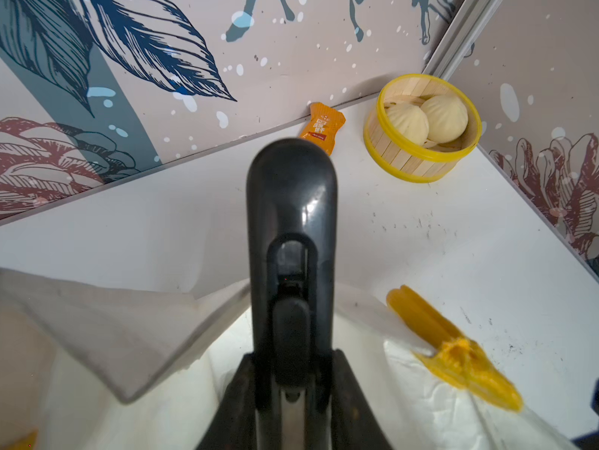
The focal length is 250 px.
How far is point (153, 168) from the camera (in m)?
0.412
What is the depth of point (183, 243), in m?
0.343
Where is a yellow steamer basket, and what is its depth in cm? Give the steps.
Pixel: (418, 164)
Endpoints: (378, 164), (458, 90)
Apparent size = √((458 − 378)² + (164 − 90)²) = 109 px
Actual size ≈ 17.1 cm
Depth = focal length × actual size / apparent size = 250 × 17.1 / 109 = 39.2 cm
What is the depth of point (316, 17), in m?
0.361
